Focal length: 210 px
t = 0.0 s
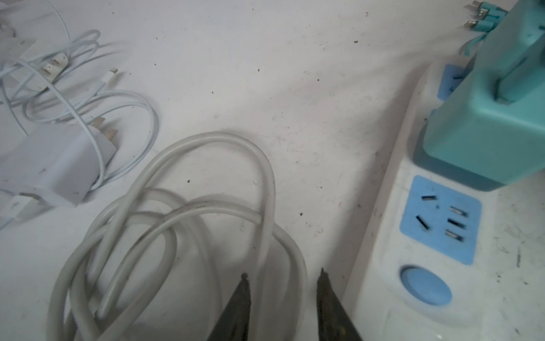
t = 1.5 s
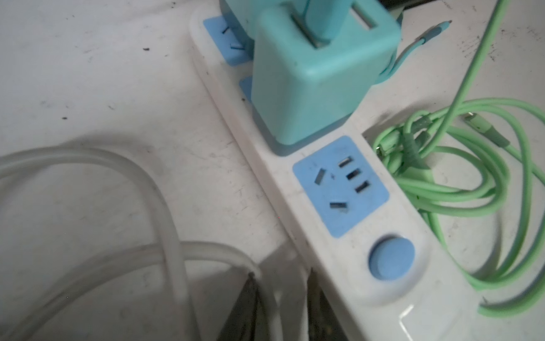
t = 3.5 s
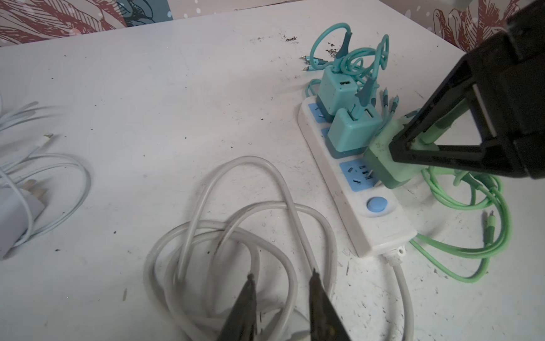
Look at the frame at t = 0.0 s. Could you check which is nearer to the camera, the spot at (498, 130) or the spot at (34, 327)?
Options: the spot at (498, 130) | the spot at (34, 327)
the spot at (498, 130)
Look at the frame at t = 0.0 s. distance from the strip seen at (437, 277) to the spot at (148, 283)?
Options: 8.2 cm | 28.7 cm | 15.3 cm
15.3 cm
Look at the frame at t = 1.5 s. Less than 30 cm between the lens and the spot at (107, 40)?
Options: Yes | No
Yes
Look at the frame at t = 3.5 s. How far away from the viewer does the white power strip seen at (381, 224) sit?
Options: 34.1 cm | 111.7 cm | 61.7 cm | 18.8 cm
18.8 cm
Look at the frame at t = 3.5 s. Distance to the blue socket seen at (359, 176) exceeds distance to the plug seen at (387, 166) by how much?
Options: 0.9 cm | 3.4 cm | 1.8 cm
3.4 cm
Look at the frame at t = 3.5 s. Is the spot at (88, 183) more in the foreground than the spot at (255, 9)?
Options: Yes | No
Yes
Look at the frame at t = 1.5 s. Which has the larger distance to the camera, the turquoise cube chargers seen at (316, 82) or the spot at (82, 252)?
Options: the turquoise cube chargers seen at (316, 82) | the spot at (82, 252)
the spot at (82, 252)
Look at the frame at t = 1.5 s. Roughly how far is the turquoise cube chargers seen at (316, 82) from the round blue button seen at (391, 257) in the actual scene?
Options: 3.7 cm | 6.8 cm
6.8 cm
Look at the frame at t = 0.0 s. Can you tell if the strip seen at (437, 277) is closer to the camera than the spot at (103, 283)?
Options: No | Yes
Yes
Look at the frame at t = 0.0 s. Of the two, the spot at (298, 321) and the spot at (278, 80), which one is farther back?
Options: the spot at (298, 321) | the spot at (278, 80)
the spot at (278, 80)
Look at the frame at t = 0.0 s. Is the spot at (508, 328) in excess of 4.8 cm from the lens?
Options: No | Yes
Yes
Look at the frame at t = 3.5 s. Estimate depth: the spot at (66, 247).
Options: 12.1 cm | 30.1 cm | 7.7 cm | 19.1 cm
19.1 cm
